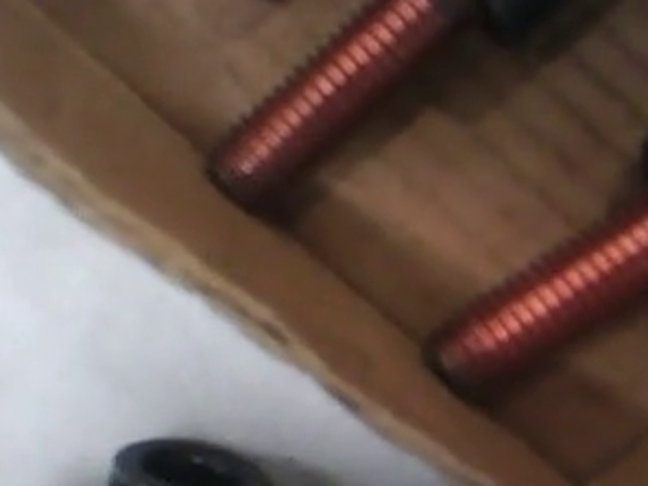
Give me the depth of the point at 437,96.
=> Approximately 119 mm.
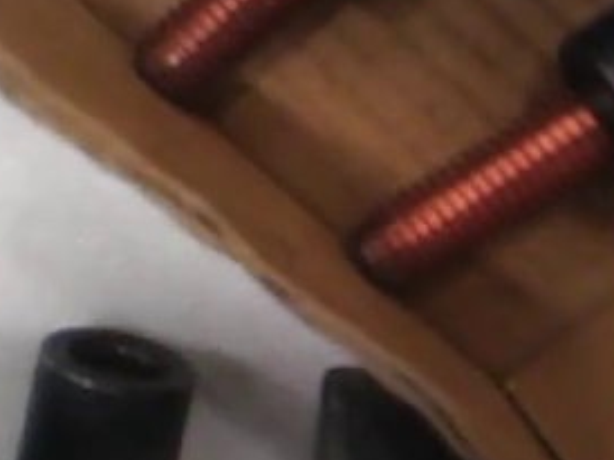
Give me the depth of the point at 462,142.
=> Approximately 129 mm.
